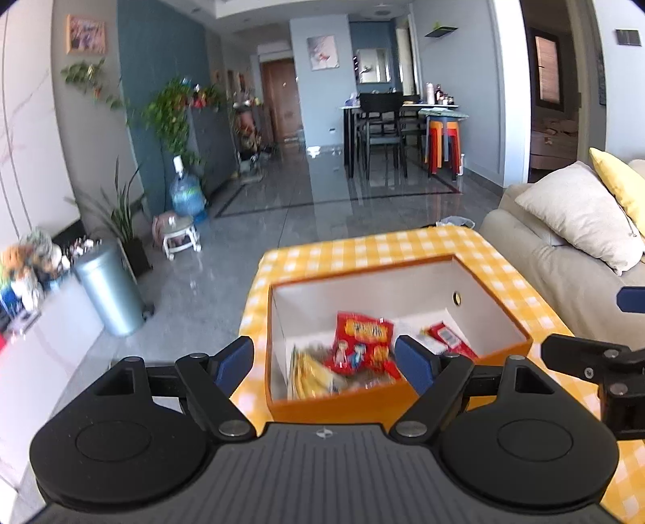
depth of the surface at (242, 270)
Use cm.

The depth is 155.3 cm.

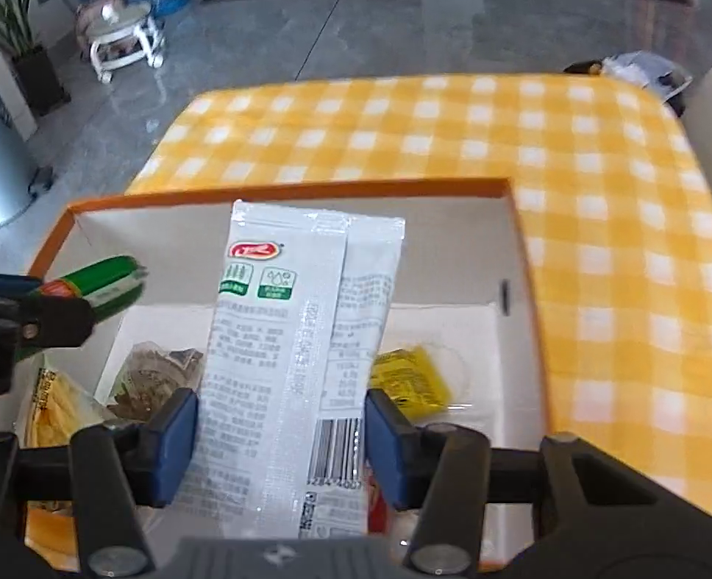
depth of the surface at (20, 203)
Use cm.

The depth is 121.7 cm.

